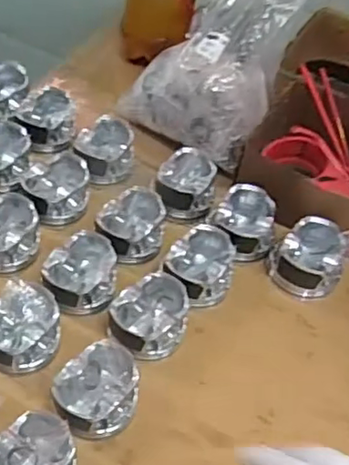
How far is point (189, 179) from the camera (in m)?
0.691
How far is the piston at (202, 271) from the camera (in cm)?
63.4
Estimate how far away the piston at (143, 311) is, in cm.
59.1
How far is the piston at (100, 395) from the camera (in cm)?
54.0
